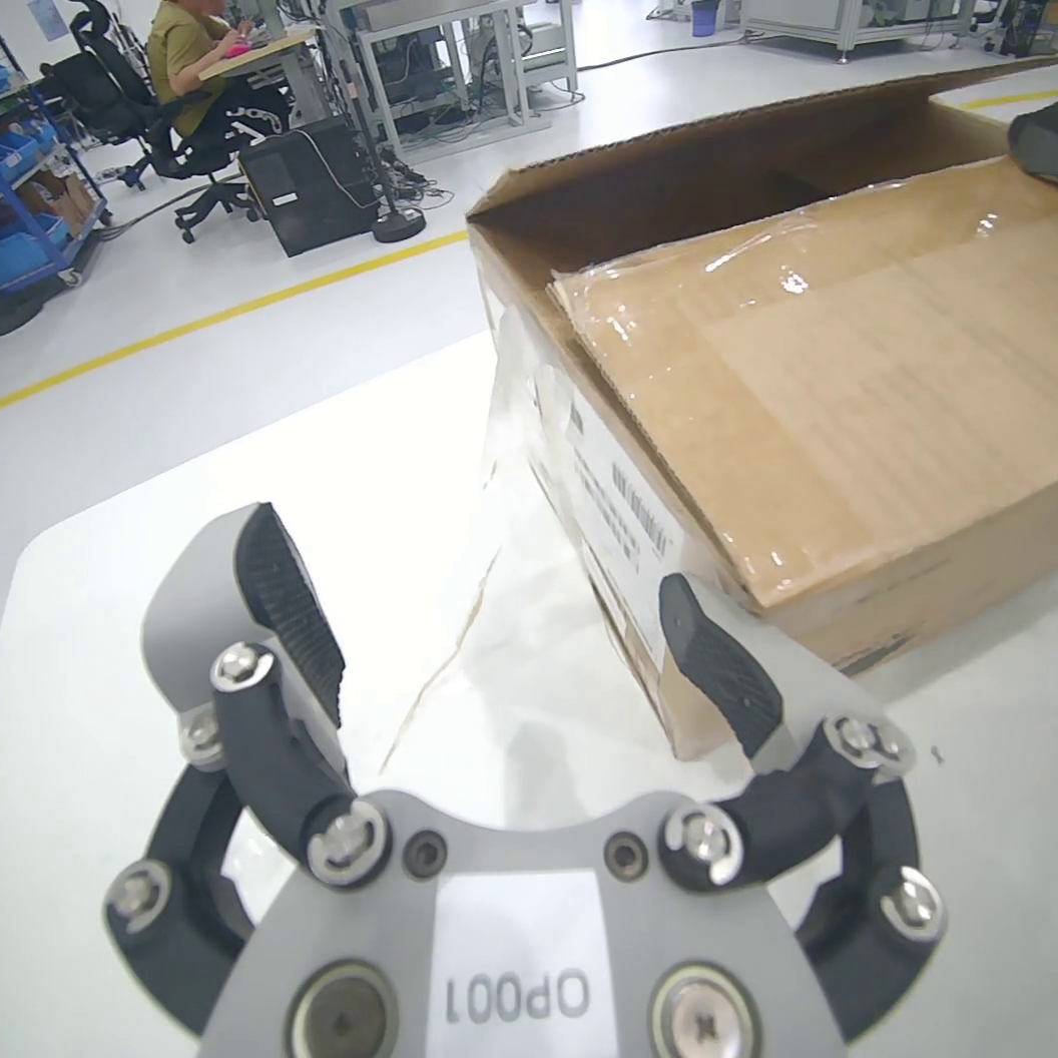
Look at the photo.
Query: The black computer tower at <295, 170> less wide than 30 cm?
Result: No
